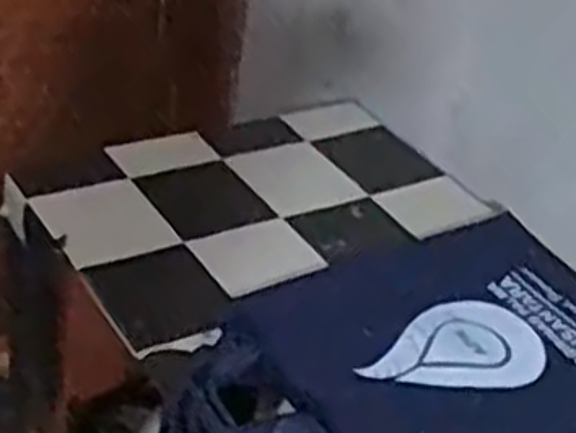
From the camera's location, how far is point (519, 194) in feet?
4.605

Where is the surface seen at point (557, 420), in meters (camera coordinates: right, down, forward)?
(0.256, 0.194, 0.982)

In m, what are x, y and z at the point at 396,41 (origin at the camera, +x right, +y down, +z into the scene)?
(0.154, -0.249, 1.486)

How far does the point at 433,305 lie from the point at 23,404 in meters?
0.666

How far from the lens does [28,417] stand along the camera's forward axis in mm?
1471

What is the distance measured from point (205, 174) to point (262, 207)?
0.083 metres

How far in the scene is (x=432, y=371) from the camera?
1.010 meters

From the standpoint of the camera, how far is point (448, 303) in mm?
1106

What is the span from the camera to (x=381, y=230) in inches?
48.87

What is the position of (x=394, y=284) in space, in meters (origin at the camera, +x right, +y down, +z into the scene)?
(0.116, 0.074, 1.128)

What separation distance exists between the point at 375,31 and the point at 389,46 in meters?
0.032

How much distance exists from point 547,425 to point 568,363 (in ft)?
0.355

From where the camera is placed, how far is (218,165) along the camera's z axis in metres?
1.289

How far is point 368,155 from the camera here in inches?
55.72

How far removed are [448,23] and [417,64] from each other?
75 mm

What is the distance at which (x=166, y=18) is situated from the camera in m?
1.938

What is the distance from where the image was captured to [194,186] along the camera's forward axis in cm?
126.5

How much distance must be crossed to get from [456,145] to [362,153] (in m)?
0.143
